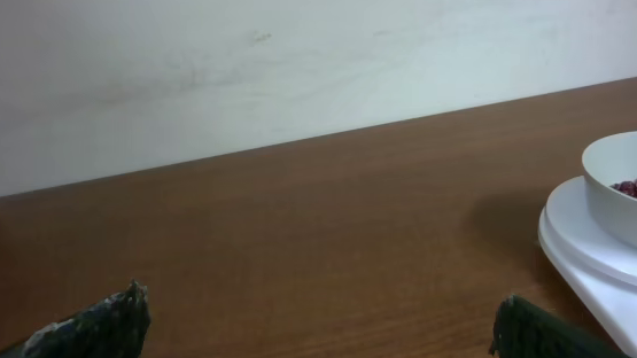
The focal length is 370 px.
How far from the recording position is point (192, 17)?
0.538 meters

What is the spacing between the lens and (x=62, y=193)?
615 millimetres

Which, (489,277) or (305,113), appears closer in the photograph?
(489,277)

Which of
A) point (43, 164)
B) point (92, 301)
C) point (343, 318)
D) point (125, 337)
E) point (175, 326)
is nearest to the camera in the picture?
point (125, 337)

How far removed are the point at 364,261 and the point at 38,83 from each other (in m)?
0.556

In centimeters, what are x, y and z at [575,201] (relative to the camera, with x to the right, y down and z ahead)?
(21.6, 1.9, 30.6)

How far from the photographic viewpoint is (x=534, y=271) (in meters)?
0.303

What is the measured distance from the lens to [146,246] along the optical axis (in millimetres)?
438

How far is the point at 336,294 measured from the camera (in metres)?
0.322

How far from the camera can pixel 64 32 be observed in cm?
53.6

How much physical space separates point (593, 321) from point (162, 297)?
35.8 centimetres

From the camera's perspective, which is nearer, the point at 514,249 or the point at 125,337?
the point at 125,337

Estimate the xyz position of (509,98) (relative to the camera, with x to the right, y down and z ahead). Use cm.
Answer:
(32.2, -13.7, 62.0)

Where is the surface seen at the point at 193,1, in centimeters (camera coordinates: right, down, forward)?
(-17.6, -25.0, 52.9)

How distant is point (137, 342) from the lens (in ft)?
0.298

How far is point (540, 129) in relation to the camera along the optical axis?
0.518m

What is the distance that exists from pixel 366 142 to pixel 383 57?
13.5 cm

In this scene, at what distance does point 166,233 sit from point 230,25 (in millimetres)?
308

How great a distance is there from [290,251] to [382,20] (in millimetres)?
375

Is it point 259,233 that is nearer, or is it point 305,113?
point 259,233

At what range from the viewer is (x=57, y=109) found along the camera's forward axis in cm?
58.5

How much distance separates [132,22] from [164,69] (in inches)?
2.91

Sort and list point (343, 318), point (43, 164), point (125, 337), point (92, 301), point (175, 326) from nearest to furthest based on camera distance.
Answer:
1. point (125, 337)
2. point (343, 318)
3. point (175, 326)
4. point (92, 301)
5. point (43, 164)
